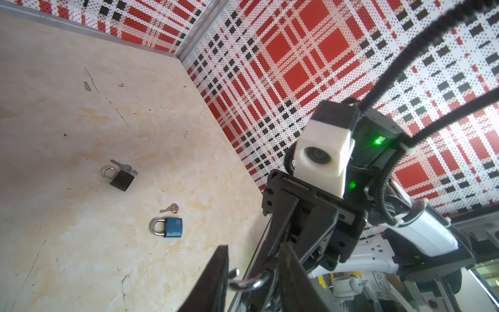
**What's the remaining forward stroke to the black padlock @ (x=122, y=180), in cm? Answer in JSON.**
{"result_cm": 22.4}

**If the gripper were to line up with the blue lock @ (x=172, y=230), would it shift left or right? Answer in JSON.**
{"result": "left"}

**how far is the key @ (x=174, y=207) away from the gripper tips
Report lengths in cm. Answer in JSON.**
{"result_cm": 36.7}

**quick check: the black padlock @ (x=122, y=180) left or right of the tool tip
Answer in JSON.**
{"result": "left"}

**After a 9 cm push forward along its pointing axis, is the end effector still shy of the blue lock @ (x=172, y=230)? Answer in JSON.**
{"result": true}

